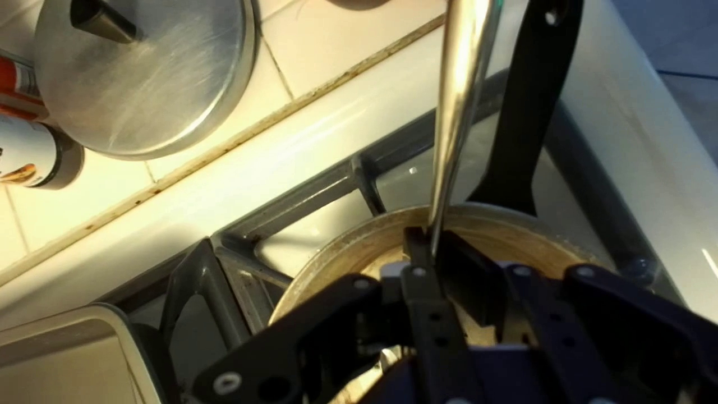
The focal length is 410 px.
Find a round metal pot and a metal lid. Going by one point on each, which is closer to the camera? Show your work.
Round metal pot: at (317, 264), depth ≈ 17.1 cm
Metal lid: at (163, 79), depth ≈ 26.1 cm
Compare the depths: 17.1 < 26.1
Closer: round metal pot
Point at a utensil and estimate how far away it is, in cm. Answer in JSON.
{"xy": [456, 95], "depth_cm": 11.5}
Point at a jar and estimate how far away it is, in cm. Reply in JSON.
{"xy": [31, 154], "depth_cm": 26.3}
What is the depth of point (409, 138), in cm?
25.6
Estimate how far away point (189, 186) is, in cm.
28.7
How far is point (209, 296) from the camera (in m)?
0.272
